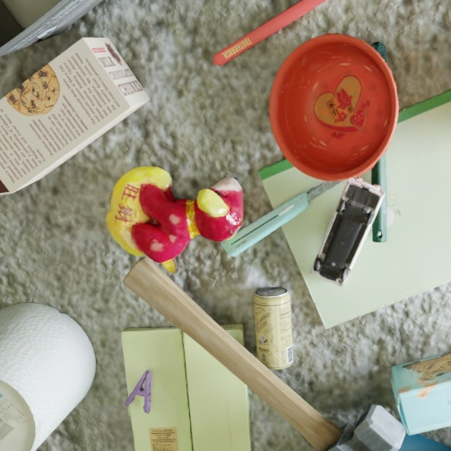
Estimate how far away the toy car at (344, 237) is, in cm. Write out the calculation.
Endpoints: (368, 183), (327, 279)
Physical size ≈ 10.3 cm
Size in the image = √((368 - 327)² + (279 - 183)²) = 104 px
Focal length ≈ 820 px
Depth = focal length × physical size / size in the image = 820 × 10.3 / 104 = 81.2 cm
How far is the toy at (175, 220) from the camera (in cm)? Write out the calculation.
Endpoints: (106, 219), (243, 219)
Physical size ≈ 13.5 cm
Size in the image = 243 - 106 = 137 px
Depth = focal length × physical size / size in the image = 820 × 13.5 / 137 = 80.8 cm
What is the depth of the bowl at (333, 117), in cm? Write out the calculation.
Endpoints: (333, 33), (333, 180)
Physical size ≈ 13.7 cm
Size in the image = 180 - 33 = 147 px
Depth = focal length × physical size / size in the image = 820 × 13.7 / 147 = 76.4 cm
